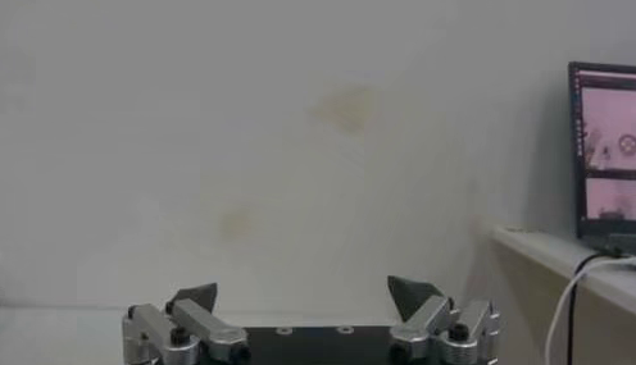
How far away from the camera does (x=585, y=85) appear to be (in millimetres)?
631

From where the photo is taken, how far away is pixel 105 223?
592 millimetres

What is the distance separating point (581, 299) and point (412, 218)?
12.24 inches

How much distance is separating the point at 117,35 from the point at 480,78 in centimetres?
51.8

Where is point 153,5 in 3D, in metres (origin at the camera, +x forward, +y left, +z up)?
(0.560, 0.225, 0.240)

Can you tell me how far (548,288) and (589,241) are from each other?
0.14m

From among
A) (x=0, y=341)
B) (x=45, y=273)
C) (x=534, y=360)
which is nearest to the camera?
(x=0, y=341)

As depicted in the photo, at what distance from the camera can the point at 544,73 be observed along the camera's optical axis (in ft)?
2.14

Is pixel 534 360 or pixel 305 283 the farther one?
pixel 534 360

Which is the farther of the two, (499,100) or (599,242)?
(499,100)

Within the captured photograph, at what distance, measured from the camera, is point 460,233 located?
67.0cm

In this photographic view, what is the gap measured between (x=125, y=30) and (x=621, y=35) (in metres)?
0.72

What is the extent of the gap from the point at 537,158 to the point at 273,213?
41.1 centimetres

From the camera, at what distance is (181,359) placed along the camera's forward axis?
136 mm

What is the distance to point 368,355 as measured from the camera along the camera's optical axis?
14.8cm

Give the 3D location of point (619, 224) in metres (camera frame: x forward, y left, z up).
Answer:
(0.606, -0.411, -0.058)

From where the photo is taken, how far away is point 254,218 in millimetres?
622

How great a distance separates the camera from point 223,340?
141 mm

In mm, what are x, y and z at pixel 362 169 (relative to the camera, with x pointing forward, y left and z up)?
(633, -63, 19)

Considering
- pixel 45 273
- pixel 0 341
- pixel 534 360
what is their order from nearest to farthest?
pixel 0 341 → pixel 45 273 → pixel 534 360

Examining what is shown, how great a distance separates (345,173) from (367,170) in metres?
0.03

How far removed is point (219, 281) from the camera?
628 millimetres
